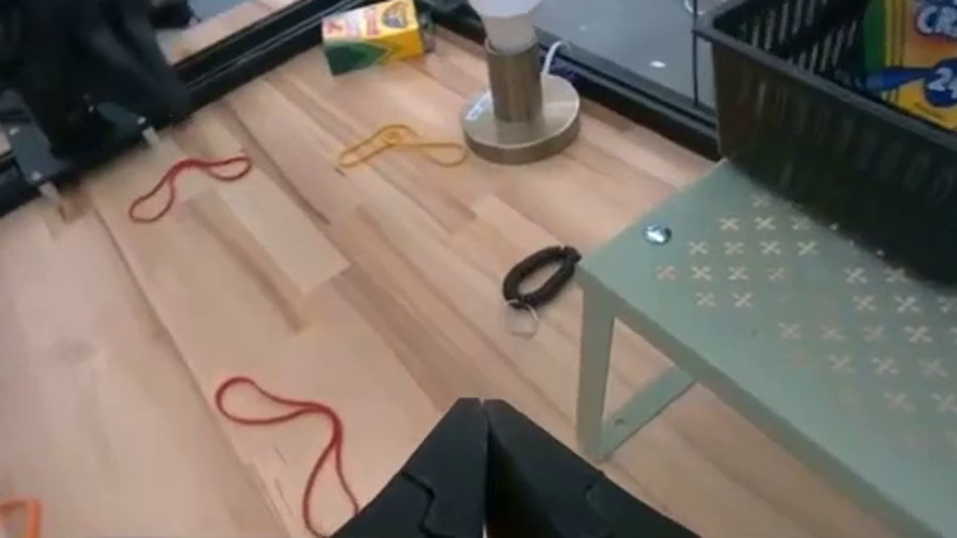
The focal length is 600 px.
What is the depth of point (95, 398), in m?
0.410
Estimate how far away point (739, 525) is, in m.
0.288
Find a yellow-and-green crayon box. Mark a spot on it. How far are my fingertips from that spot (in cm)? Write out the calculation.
Where the fingertips would meet: pixel (491, 421), depth ~ 10.9 cm
Yellow-and-green crayon box: pixel (374, 36), depth ~ 58.6 cm
Ahead = object depth - fingertip depth = 58.6 - 10.9 = 47.7 cm
Right of the fingertips ~ -6.8 cm
Down from the fingertips ~ -29.7 cm
Distance = sqrt(ahead**2 + right**2 + down**2) = sqrt(47.7**2 + (-6.8)**2 + (-29.7)**2) = 56.6 cm
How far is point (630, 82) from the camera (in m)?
0.486
